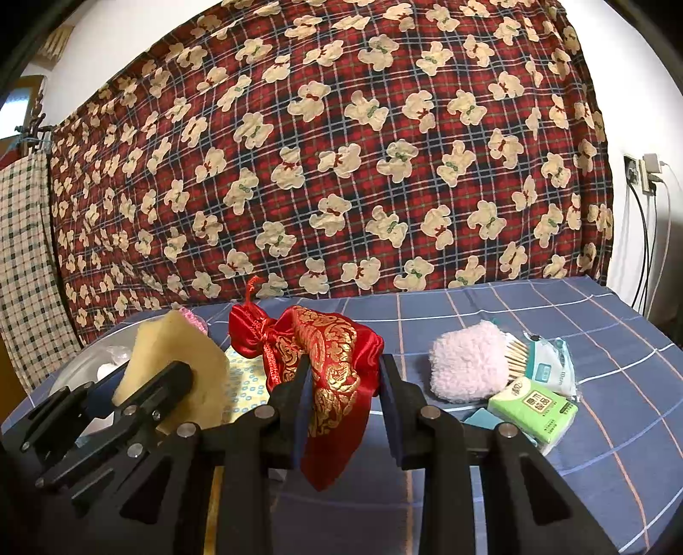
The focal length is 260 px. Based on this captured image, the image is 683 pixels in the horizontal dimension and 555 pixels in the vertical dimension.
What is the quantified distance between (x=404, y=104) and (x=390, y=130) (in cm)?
5.6

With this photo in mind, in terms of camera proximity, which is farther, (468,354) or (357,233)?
(357,233)

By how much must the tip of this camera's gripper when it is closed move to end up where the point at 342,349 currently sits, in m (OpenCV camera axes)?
(-0.002, -0.013, -0.019)

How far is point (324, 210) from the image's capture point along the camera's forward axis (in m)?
0.427

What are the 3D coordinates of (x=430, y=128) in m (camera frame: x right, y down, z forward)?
(0.143, -0.276, 0.357)

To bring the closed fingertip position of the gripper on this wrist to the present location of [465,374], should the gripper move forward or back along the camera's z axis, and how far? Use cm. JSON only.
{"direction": "forward", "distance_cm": 6.5}

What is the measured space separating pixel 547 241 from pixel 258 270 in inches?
22.49

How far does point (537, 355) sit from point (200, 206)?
562 millimetres

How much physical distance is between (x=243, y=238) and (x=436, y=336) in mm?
370

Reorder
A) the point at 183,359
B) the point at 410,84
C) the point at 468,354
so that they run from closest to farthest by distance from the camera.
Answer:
the point at 183,359 < the point at 468,354 < the point at 410,84

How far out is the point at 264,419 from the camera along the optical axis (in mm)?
73

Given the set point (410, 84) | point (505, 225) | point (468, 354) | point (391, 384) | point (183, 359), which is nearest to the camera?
point (391, 384)

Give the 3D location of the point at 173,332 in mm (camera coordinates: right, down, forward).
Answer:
(-96, 22, 124)

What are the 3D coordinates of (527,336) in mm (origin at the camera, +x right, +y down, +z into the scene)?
(178, 41, 209)

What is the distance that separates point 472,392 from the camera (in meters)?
0.188

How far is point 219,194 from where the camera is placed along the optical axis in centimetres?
41.8

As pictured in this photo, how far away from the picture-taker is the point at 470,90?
1.042 ft

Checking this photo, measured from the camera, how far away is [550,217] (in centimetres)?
37.4

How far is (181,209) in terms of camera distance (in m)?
0.431

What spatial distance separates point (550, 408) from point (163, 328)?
0.264 m

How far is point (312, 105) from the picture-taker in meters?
0.345

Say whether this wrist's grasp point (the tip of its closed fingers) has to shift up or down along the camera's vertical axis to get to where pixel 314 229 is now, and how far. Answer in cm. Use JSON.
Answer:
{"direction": "up", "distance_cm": 14.8}

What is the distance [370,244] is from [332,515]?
0.405 metres

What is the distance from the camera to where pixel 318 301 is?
0.476 meters

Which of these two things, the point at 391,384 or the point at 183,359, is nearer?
the point at 391,384

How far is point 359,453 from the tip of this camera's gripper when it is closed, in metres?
0.098

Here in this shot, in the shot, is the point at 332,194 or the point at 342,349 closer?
the point at 342,349
